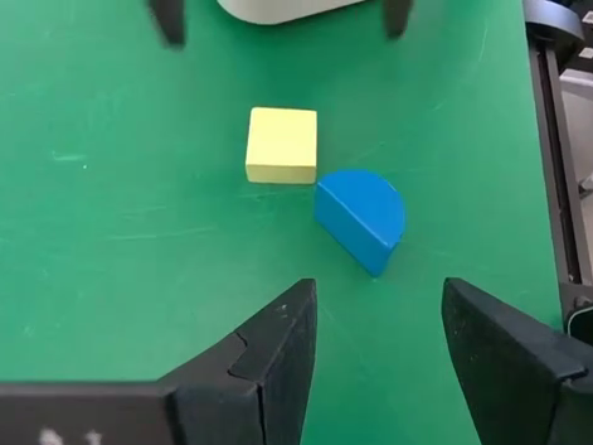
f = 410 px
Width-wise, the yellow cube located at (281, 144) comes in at 3.0 centimetres.
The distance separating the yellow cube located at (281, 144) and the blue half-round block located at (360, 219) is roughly 5.7 centimetres.
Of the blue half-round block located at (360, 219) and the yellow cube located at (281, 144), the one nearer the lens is the blue half-round block.
